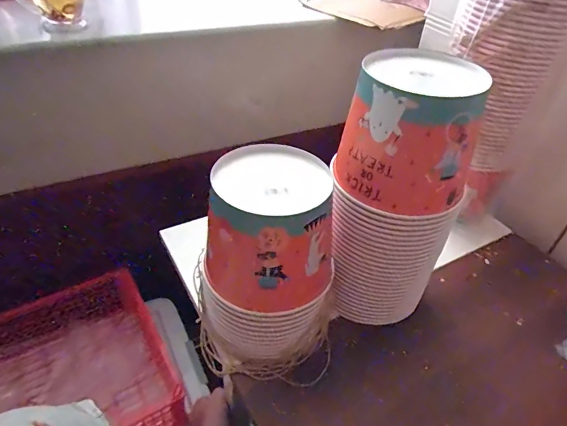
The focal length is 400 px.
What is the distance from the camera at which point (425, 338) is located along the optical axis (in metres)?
0.578

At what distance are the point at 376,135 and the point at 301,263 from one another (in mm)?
156

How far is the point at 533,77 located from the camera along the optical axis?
1.892 feet

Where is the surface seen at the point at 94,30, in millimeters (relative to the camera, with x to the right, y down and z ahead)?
(-430, -413, 912)

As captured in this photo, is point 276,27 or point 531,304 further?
point 276,27

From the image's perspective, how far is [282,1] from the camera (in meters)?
1.830

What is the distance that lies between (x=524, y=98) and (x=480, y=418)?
0.450 meters

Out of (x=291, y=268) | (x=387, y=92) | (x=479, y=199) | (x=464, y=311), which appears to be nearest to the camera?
(x=387, y=92)

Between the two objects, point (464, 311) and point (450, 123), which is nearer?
point (450, 123)

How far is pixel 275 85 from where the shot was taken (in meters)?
1.035

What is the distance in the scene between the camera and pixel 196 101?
925mm

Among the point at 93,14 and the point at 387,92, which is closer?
the point at 387,92

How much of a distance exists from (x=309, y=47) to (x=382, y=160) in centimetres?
66.9

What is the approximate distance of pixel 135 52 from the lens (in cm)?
75.0

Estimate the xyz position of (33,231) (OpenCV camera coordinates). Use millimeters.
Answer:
(-421, 32, 677)

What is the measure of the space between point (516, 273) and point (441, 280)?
0.137 metres

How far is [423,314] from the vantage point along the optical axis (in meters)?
0.607

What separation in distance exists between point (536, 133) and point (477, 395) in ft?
1.394

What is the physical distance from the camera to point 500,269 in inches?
27.05

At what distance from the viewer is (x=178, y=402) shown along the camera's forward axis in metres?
0.817

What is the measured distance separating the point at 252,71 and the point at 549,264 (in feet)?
2.427

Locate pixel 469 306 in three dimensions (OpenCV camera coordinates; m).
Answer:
(0.292, 0.147, 0.630)

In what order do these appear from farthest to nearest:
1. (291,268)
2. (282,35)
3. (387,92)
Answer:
1. (282,35)
2. (291,268)
3. (387,92)
